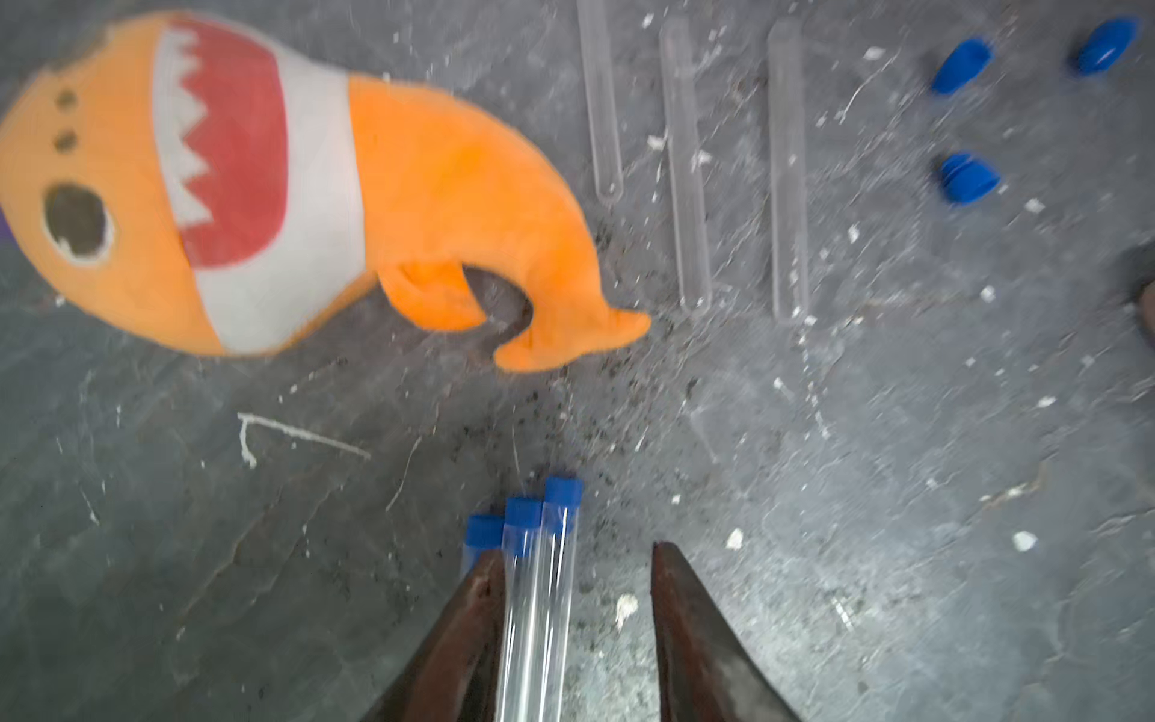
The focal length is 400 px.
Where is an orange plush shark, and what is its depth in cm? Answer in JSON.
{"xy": [222, 178], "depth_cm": 12.8}
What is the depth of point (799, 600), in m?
0.161
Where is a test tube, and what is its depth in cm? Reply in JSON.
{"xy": [519, 678], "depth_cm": 16.0}
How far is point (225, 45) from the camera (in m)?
0.135
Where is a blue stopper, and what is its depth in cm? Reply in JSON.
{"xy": [964, 64], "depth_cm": 19.5}
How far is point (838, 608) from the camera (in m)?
0.159
